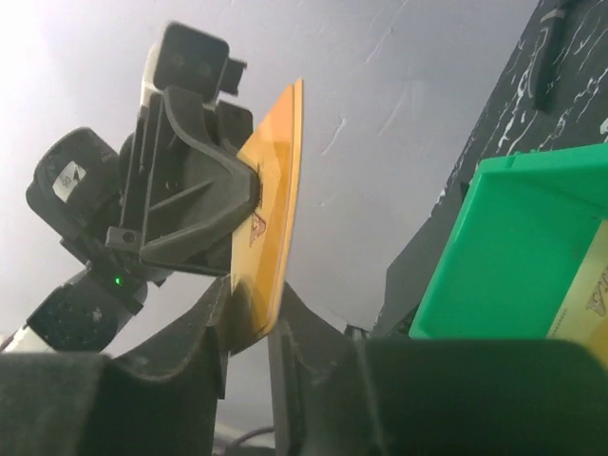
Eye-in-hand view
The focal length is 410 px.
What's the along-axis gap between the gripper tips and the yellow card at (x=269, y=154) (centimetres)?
3.0 centimetres.
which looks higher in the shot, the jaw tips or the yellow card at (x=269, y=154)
The yellow card at (x=269, y=154).
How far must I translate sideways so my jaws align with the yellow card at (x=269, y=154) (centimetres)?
Right: 1.3 centimetres.
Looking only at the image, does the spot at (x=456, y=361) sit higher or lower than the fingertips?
Lower.
